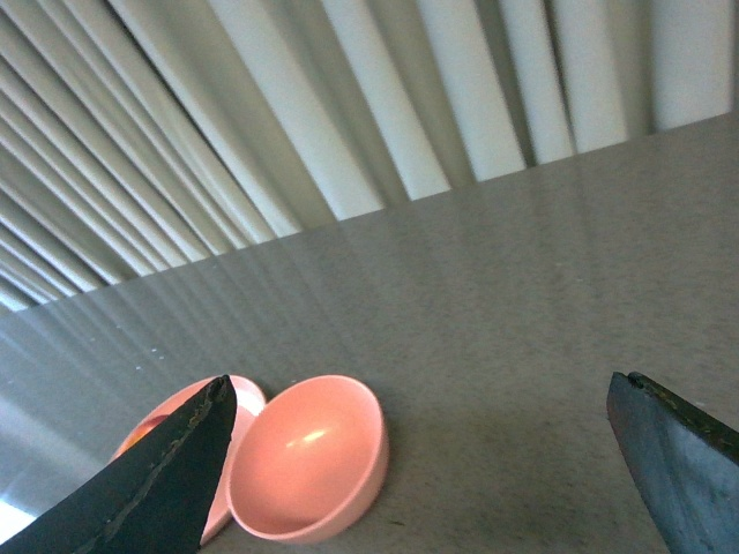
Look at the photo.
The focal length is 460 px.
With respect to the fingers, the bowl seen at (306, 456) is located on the left.
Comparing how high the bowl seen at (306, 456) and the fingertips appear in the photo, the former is lower.
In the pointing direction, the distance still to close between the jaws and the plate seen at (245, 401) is 286 mm.
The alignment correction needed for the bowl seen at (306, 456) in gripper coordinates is 65 mm left and 267 mm down.
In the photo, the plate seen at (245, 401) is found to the left of the gripper.
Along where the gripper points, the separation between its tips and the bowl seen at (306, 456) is 198 mm.
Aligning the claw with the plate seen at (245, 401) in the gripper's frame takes 143 mm left and 286 mm down.
